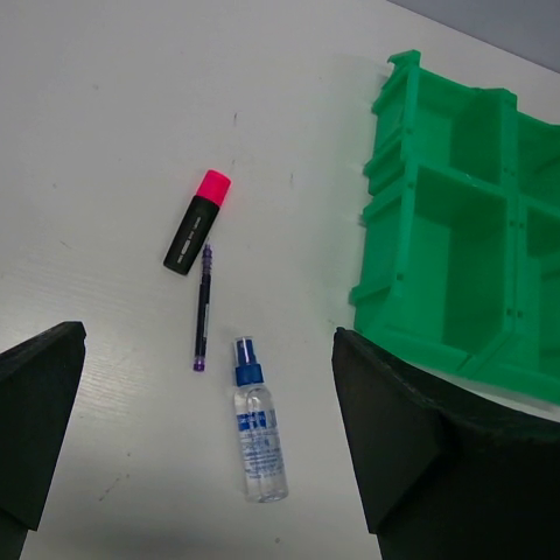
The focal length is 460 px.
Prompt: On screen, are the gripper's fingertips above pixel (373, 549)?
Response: Yes.

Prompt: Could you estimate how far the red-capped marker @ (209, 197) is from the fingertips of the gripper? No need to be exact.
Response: Close to 29 centimeters.

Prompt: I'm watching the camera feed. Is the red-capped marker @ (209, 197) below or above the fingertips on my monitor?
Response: In the image, the red-capped marker @ (209, 197) is above the fingertips.

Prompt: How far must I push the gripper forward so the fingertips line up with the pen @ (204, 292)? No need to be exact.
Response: The pen @ (204, 292) is 17 centimeters ahead.

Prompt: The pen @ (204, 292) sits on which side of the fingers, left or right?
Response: Left, I think.

